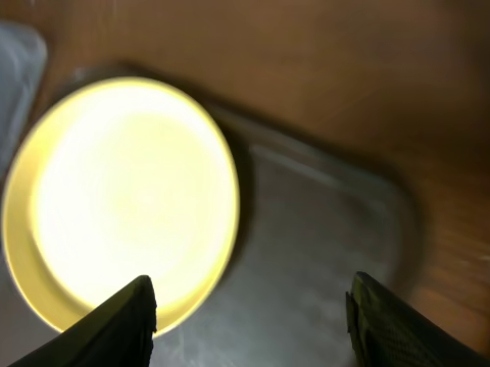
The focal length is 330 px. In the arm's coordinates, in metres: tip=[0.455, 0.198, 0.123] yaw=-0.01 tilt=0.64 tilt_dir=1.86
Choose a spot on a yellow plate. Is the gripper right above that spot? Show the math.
Yellow plate: at (120, 204)
Going straight down, the gripper lands at: (289, 269)
Gap right in the picture: about -0.126 m
Gap up in the picture: about 0.046 m
Picture right, in the arm's axes = (cos(yaw), sin(yaw)) = (cos(-0.01), sin(-0.01)) = (1.000, -0.010)
Picture up, in the arm's axes = (-sin(yaw), cos(yaw)) = (0.010, 1.000)
Move = gap right * picture right + gap up * picture up = -0.126 * (1.000, -0.010) + 0.046 * (0.010, 1.000) = (-0.126, 0.047) m
Target = tip + move = (0.455, 0.198) + (-0.126, 0.047) = (0.329, 0.245) m
Distance to move = sqrt((-0.126)^2 + 0.047^2) = 0.134 m
Lined up (within 0.02 m)? 0.134 >= 0.02, so no
